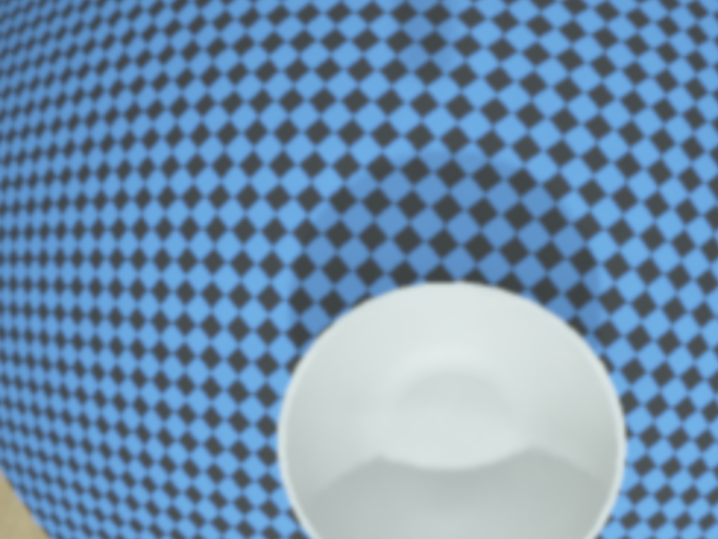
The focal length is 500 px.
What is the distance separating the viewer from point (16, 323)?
0.274 m

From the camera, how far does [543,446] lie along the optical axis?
0.654 ft

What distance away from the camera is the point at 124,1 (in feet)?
0.833

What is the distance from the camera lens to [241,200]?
9.31 inches

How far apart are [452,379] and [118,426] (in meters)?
0.191

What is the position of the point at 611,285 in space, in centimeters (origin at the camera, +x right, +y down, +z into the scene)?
(11.0, 0.4, 20.0)

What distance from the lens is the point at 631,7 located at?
0.643ft

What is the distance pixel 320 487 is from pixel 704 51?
273 millimetres

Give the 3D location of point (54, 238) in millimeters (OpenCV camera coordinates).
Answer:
(-182, -27, 264)

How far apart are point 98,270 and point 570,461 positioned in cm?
26.0

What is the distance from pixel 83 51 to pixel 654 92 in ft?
1.022

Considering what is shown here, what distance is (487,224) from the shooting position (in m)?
0.212

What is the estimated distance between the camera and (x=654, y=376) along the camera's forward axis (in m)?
0.196

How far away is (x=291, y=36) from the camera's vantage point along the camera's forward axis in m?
0.231
